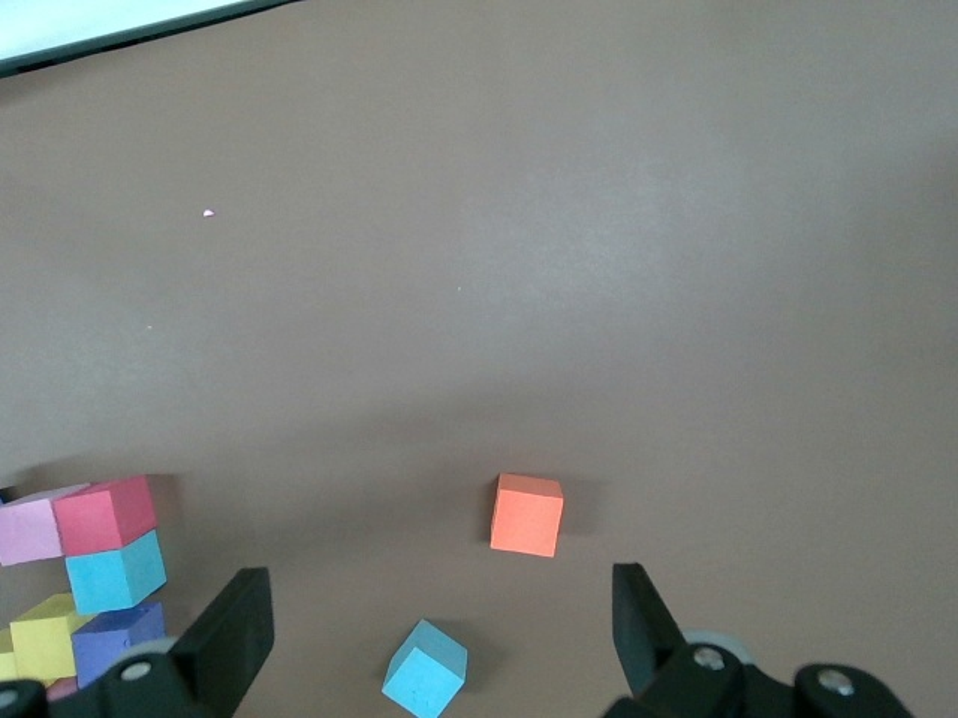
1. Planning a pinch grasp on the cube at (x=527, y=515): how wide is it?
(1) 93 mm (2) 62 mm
(2)
